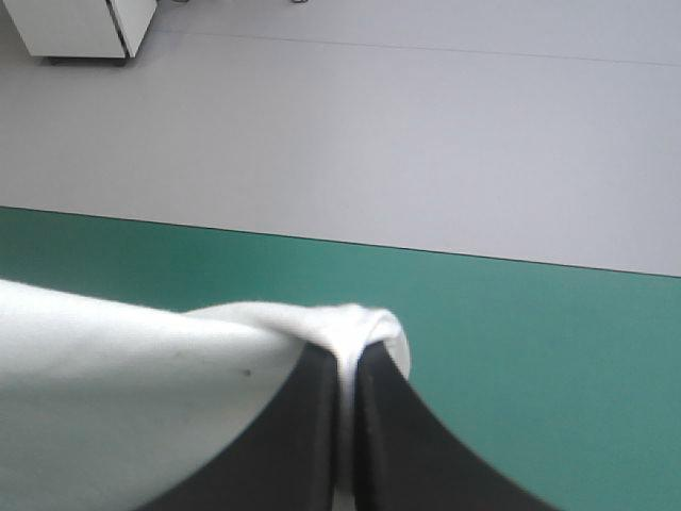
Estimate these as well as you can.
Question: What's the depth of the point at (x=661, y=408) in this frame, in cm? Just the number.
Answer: 49.0

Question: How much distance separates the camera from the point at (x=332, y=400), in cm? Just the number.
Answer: 9.2

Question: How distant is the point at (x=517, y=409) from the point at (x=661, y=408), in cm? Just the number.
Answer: 13.3

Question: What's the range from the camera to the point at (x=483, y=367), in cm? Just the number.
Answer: 51.3

